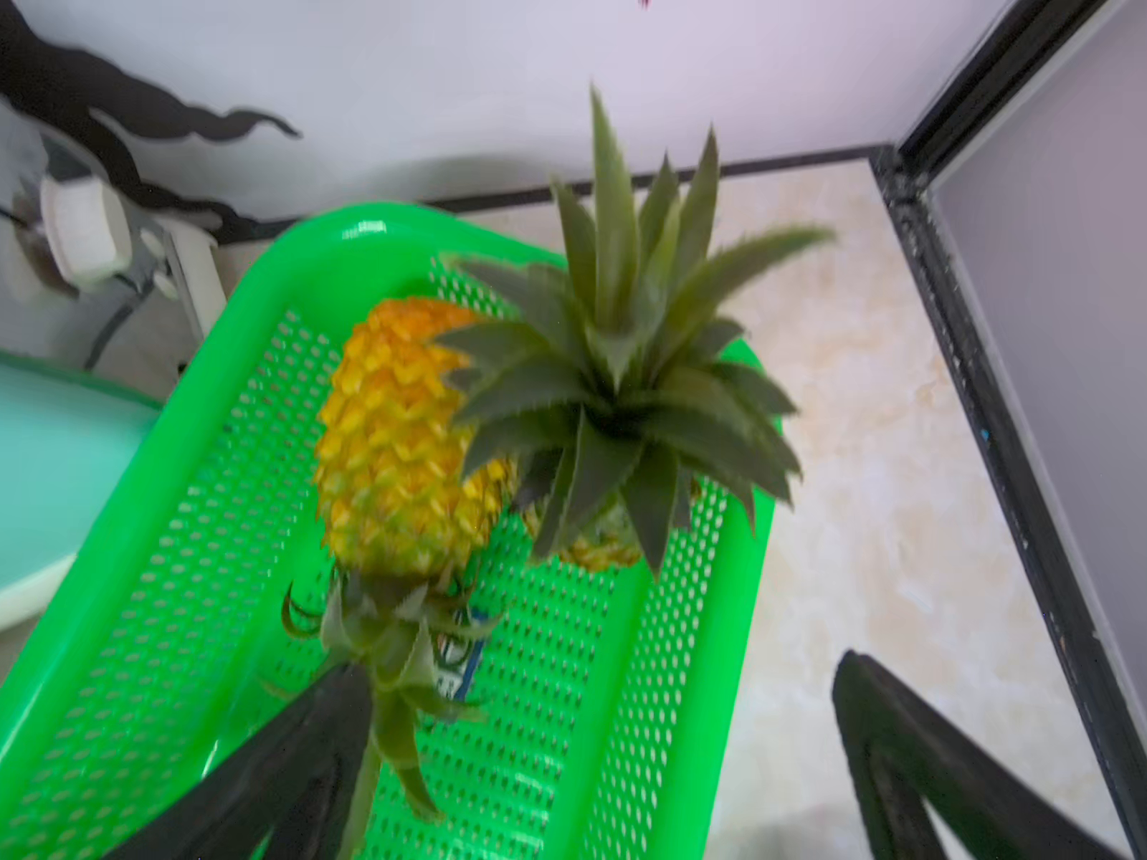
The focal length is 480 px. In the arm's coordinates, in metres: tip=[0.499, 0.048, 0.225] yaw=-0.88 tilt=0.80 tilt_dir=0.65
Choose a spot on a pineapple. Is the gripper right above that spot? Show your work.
Pineapple: pixel (606, 395)
Where the gripper would land: (589, 625)
Error right in the image: about 0.000 m
Error up in the image: about 0.064 m
Image right, in the arm's axes = (cos(yaw), sin(yaw)) = (cos(-0.88), sin(-0.88)) = (0.637, -0.771)
Image up, in the arm's axes = (-sin(yaw), cos(yaw)) = (0.771, 0.637)
Move = error right * image right + error up * image up = 0.000 * (0.637, -0.771) + 0.064 * (0.771, 0.637) = (0.049, 0.041) m
Goal = tip + move = (0.499, 0.048) + (0.049, 0.041) = (0.548, 0.089) m
Length of the move = sqrt(0.049^2 + 0.041^2) = 0.064 m
Lined up (within 0.02 m)? 0.064 >= 0.02, so no
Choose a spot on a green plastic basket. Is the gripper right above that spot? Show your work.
Green plastic basket: pixel (132, 696)
Where the gripper would land: (589, 625)
Error right in the image: about -0.201 m
Error up in the image: about -0.026 m
Image right, in the arm's axes = (cos(yaw), sin(yaw)) = (cos(-0.88), sin(-0.88)) = (0.637, -0.771)
Image up, in the arm's axes = (-sin(yaw), cos(yaw)) = (0.771, 0.637)
Move = error right * image right + error up * image up = -0.201 * (0.637, -0.771) + (-0.026) * (0.771, 0.637) = (-0.148, 0.138) m
Goal = tip + move = (0.499, 0.048) + (-0.148, 0.138) = (0.351, 0.186) m
Length of the move = sqrt((-0.148)^2 + 0.138^2) = 0.202 m
Lined up (within 0.02 m)? 0.202 >= 0.02, so no
